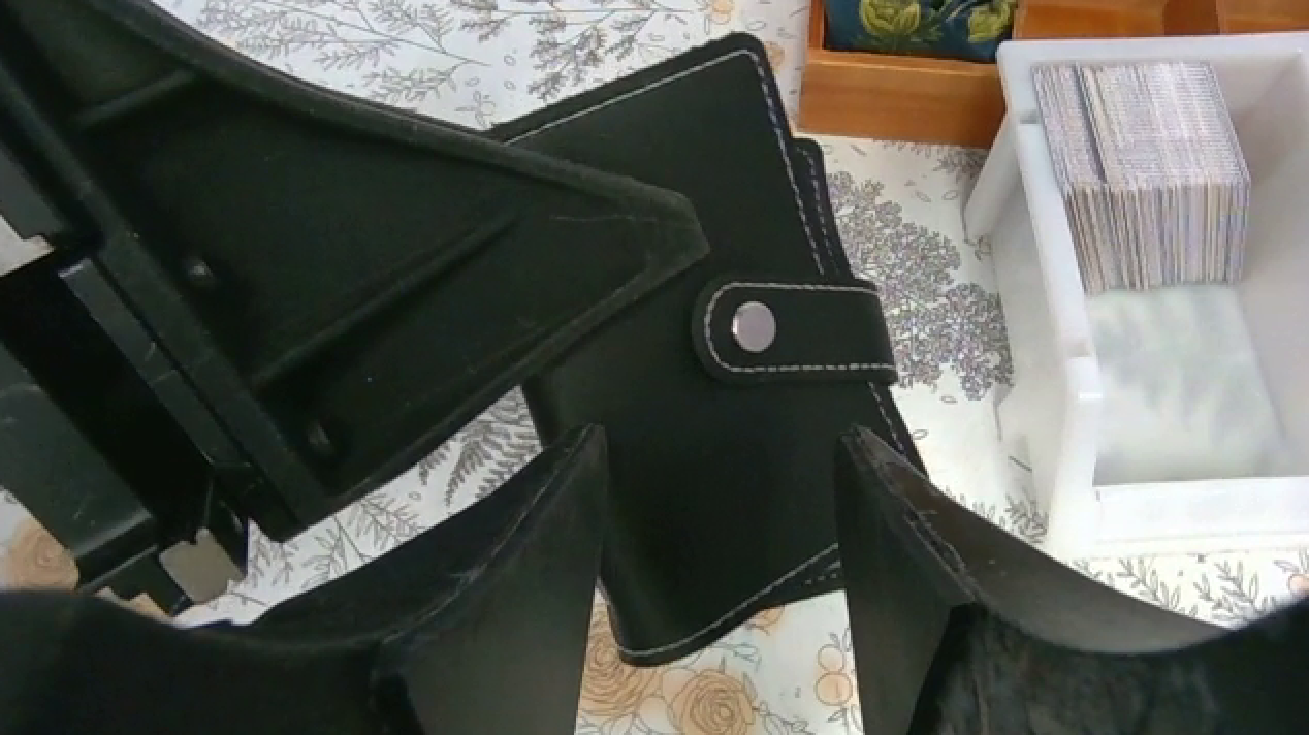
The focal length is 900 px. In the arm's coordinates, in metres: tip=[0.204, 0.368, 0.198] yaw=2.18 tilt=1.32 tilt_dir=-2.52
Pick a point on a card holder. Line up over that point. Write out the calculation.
Card holder: at (729, 376)
Spot straight below the gripper: (723, 490)
Offset right in the picture ≈ 0.002 m
Offset up in the picture ≈ 0.020 m
Picture right, in the arm's axes = (cos(yaw), sin(yaw)) = (cos(2.18), sin(2.18)) = (-0.572, 0.820)
Picture up, in the arm's axes = (-sin(yaw), cos(yaw)) = (-0.820, -0.572)
Move = offset right × picture right + offset up × picture up = 0.002 × (-0.572, 0.820) + 0.020 × (-0.820, -0.572) = (-0.018, -0.010) m
Goal = tip + move = (0.204, 0.368) + (-0.018, -0.010) = (0.186, 0.358) m
Distance to move = √((-0.018)² + (-0.010)²) = 0.021 m
Lined up before the move (within 0.02 m)? 0.021 ≥ 0.02, so no
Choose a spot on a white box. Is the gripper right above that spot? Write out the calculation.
White box: at (1221, 411)
Spot straight below the gripper: (723, 490)
Offset right in the picture ≈ 0.189 m
Offset up in the picture ≈ 0.077 m
Picture right, in the arm's axes = (cos(yaw), sin(yaw)) = (cos(2.18), sin(2.18)) = (-0.572, 0.820)
Picture up, in the arm's axes = (-sin(yaw), cos(yaw)) = (-0.820, -0.572)
Move = offset right × picture right + offset up × picture up = 0.189 × (-0.572, 0.820) + 0.077 × (-0.820, -0.572) = (-0.171, 0.111) m
Goal = tip + move = (0.204, 0.368) + (-0.171, 0.111) = (0.033, 0.479) m
Distance to move = √((-0.171)² + 0.111²) = 0.204 m
Lined up (within 0.02 m)? 0.204 ≥ 0.02, so no
